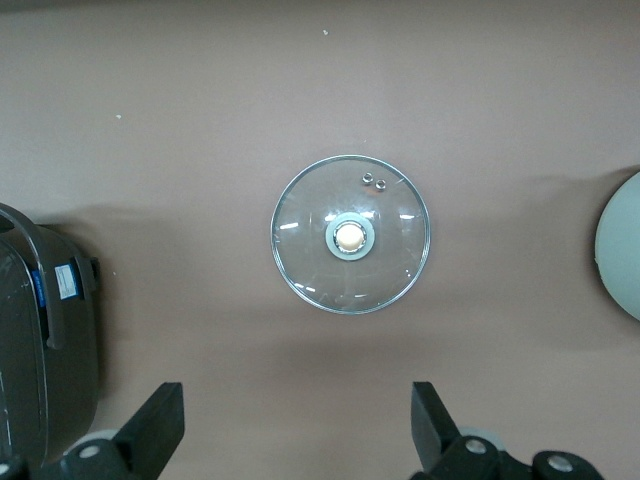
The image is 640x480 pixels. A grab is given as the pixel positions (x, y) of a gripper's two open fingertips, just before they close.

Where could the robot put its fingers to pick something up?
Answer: [[320, 245], [379, 226]]

